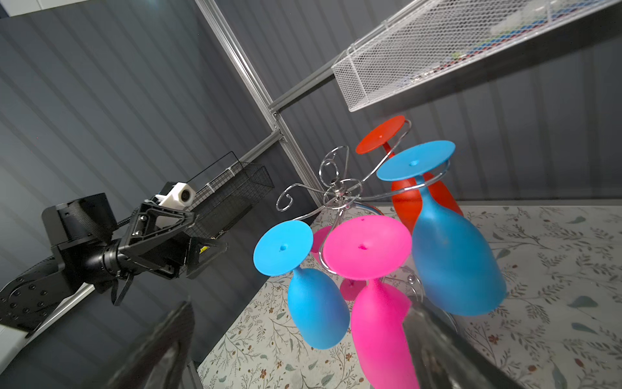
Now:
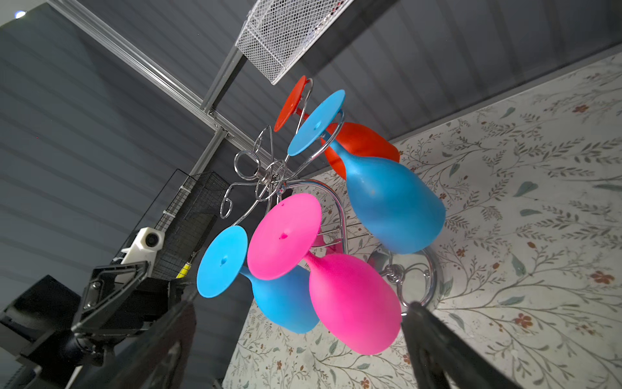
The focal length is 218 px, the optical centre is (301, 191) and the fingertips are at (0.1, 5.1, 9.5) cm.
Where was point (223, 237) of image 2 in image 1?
[285, 226]
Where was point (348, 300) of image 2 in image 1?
[396, 335]
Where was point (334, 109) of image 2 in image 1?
[442, 156]
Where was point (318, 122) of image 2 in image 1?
[415, 160]
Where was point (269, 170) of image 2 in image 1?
[343, 185]
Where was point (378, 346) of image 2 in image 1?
out of view
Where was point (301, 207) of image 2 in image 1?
[385, 228]
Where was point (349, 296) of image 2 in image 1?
[398, 332]
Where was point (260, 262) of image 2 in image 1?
[338, 263]
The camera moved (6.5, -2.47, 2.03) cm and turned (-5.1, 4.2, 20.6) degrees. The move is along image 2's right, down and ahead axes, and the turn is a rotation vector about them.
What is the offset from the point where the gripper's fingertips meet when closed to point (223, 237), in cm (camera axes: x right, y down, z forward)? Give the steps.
Match in image 1: (285, 226)
Lens distortion: small
Without the rotation = (285, 226) rotated by (5.1, -4.2, -20.6) degrees = (279, 213)
Shift in x = 279 - 223 = 56 px
Pixels from centre = 279 - 301 = -22 px
Depth = (focal length * move right - pixels from centre * move ahead) / shift = (218 * 6.5 - (-22) * 2.03) / 56 = (1417 - (-44.66)) / 56 = 1461.66 / 56 = 26.1 cm
Right of the camera: about -9.3 cm
Down from the camera: about 5.1 cm
From the fingertips = (right, down, depth) - fingertips = (-9.3, 5.1, 26.1) - (0.1, 5.1, 9.5) = (-9.4, 0.0, 16.6) cm
Between the fingers? no
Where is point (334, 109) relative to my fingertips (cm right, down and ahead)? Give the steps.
Match in image 1: (442, 156)
Lens distortion: small
Without the rotation = (442, 156) rotated by (5.1, -4.2, -20.6) degrees = (400, 94)
Shift in x = 400 - 334 = 66 px
Pixels from centre = 400 - 301 = 99 px
Depth = (focal length * move right - pixels from centre * move ahead) / shift = (218 * 6.5 - 99 * 2.03) / 66 = (1417 - 200.97) / 66 = 1216.03 / 66 = 18.4 cm
Right of the camera: about 2.8 cm
Down from the camera: about -6.5 cm
From the fingertips = (right, down, depth) - fingertips = (2.8, -6.5, 18.4) - (0.1, 5.1, 9.5) = (2.7, -11.6, 8.9) cm
Between the fingers? no
